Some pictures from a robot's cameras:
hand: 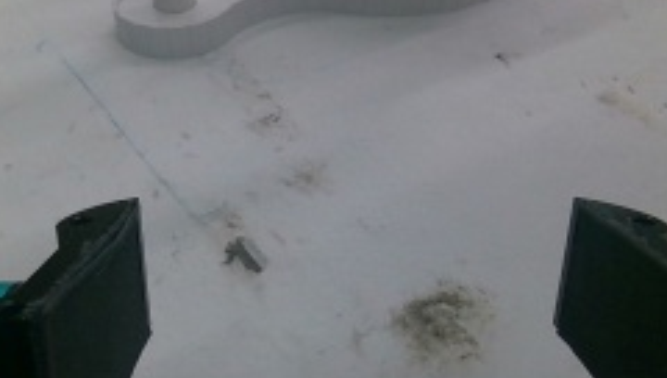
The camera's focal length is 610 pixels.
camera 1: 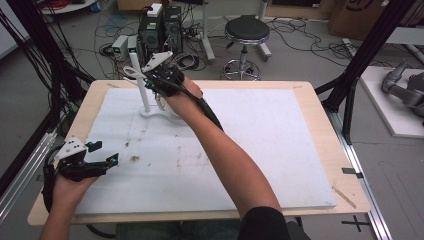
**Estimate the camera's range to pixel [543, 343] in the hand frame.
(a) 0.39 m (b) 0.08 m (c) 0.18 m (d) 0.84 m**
c

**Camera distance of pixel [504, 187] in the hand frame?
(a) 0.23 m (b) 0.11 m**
a

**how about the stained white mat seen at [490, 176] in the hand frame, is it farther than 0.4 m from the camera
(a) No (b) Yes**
a

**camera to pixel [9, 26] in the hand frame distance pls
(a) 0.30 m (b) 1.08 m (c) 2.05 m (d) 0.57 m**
a

